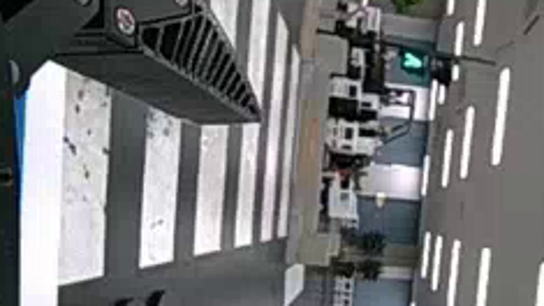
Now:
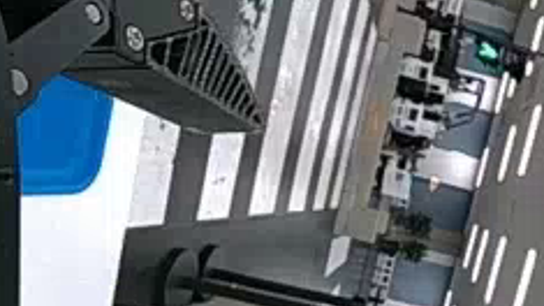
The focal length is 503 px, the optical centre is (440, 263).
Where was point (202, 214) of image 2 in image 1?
[145, 260]
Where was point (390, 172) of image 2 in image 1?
[334, 194]
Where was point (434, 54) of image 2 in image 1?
[360, 71]
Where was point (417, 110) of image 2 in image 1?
[352, 128]
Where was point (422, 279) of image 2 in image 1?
[383, 296]
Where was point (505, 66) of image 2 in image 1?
[432, 73]
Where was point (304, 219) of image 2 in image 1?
[253, 252]
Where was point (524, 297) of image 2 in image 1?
[485, 296]
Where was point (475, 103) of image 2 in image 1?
[409, 114]
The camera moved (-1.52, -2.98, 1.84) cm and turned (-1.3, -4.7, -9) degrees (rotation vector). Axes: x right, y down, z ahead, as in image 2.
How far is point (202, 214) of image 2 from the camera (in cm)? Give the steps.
Match in image 1: (145, 260)
Lens distortion: small
With the camera's turn undone = (145, 260) rotated by (1.3, 4.7, 9) degrees = (202, 208)
Parallax in y = 208 - 214 = -6 px, too small to triangulate
Depth by eye ~ 237.9 cm
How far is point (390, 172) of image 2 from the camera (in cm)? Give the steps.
Match in image 1: (334, 194)
Lens distortion: small
With the camera's turn undone = (334, 194) rotated by (1.3, 4.7, 9) degrees = (389, 171)
Parallax in x = 389 - 390 = -1 px, too small to triangulate
Depth by eye ~ 841.3 cm
